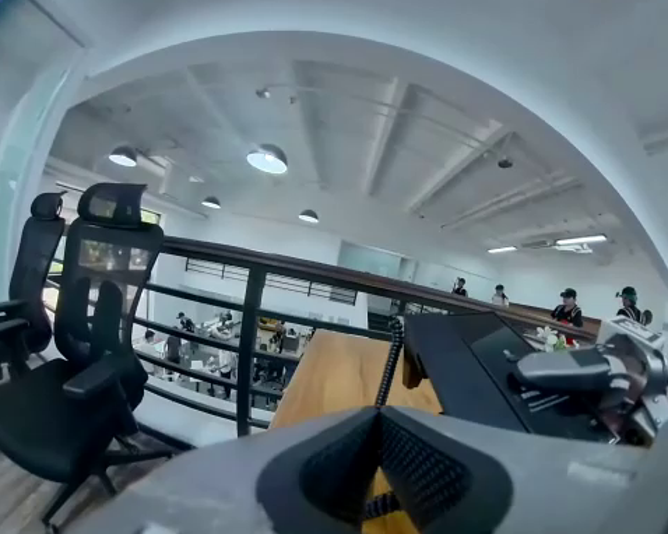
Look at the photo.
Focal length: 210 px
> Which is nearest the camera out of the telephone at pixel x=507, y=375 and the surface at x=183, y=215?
the telephone at pixel x=507, y=375
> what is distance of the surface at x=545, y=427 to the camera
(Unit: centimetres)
7cm
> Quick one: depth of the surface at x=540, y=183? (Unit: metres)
2.70m
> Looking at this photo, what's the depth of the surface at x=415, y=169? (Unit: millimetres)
4354mm
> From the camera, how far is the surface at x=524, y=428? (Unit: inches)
3in
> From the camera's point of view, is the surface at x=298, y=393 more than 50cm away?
no
